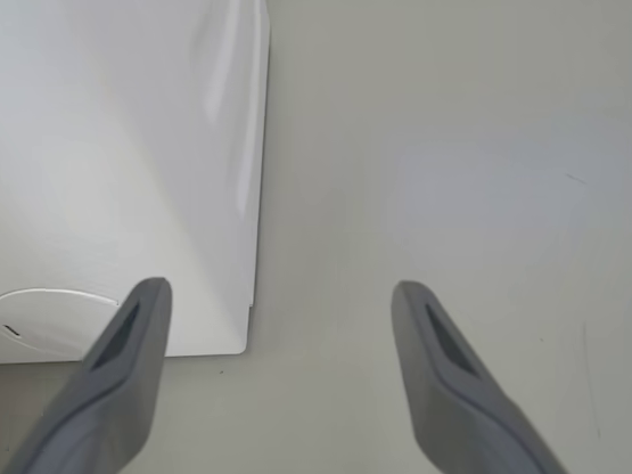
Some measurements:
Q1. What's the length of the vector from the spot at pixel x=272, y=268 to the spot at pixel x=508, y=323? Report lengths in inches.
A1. It comes to 7.0 in.

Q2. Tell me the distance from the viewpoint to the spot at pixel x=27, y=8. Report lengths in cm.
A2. Roughly 16.9 cm.

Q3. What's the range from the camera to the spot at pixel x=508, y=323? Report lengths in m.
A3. Maybe 0.401 m.

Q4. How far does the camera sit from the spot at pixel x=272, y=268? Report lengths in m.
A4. It's about 0.450 m away.

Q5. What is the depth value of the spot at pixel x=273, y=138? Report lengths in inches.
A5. 20.7 in from the camera.

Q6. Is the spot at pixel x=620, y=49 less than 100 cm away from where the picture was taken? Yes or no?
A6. Yes.

